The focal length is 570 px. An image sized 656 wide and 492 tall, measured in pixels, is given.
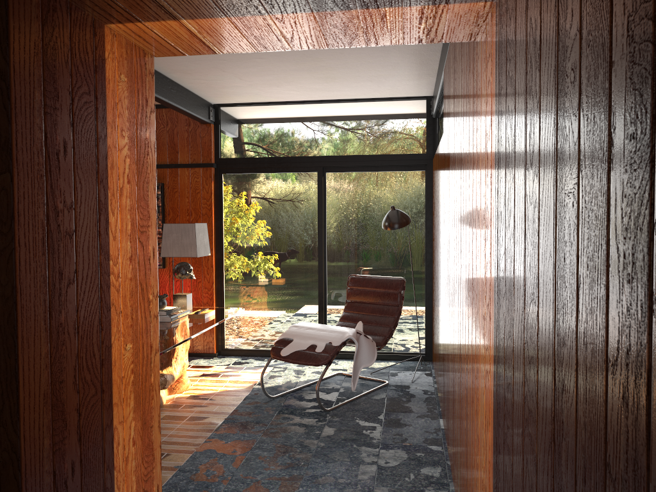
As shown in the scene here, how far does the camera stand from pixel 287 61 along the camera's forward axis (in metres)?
4.26

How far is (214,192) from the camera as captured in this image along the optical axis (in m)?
5.78

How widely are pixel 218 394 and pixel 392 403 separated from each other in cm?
138

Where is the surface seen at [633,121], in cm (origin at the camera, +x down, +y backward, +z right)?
(-13, -59, 31)

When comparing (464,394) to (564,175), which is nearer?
(564,175)

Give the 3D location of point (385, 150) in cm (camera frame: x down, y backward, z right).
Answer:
(-94, -556, 57)

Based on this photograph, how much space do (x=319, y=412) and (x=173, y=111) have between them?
341 cm

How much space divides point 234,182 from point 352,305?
5.84 ft

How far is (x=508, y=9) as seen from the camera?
132 centimetres

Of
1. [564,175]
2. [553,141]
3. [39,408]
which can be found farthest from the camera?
[39,408]

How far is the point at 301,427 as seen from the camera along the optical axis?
3.79m

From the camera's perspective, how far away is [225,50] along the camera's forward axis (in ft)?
6.33

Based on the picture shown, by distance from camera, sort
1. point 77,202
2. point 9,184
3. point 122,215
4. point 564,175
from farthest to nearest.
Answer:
point 122,215 > point 77,202 > point 9,184 > point 564,175

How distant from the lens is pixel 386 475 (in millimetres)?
3062

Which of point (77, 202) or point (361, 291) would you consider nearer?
point (77, 202)

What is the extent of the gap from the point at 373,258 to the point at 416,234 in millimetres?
487

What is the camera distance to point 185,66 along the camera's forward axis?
4399 millimetres

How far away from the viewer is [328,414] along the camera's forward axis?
404 centimetres

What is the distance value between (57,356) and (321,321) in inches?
171

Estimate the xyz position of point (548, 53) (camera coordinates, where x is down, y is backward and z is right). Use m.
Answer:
(-0.32, -0.94, 0.37)

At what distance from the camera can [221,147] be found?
579 cm

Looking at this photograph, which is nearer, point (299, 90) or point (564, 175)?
point (564, 175)

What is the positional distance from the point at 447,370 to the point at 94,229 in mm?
2409
